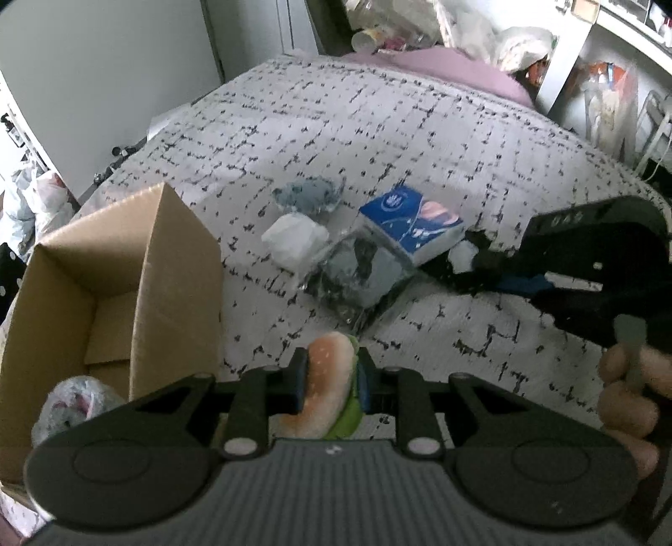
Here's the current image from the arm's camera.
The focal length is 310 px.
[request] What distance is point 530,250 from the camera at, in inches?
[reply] 5.9
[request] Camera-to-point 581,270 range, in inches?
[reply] 4.9
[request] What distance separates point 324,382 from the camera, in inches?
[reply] 4.9
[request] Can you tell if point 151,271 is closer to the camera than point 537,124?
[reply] Yep.
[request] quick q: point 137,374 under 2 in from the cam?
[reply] Nope.
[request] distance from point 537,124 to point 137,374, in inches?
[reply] 19.1
